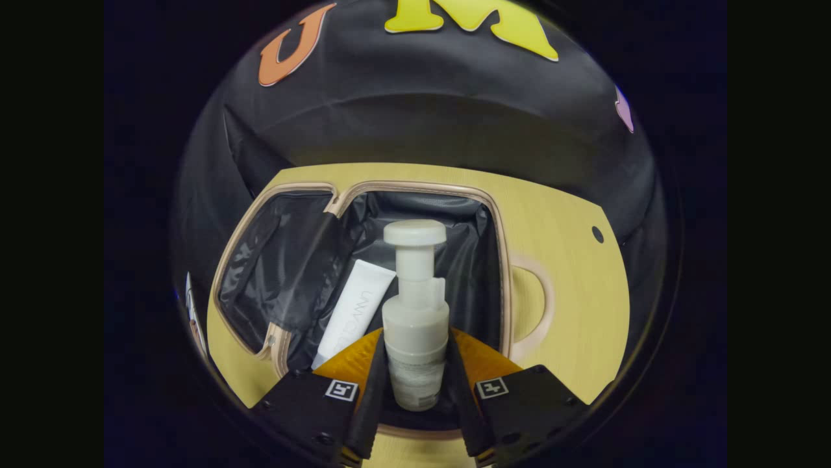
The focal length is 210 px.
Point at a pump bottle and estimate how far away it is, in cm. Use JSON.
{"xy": [415, 325], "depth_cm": 9.7}
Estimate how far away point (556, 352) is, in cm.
22.8
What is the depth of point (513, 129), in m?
0.412
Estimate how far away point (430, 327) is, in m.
0.098
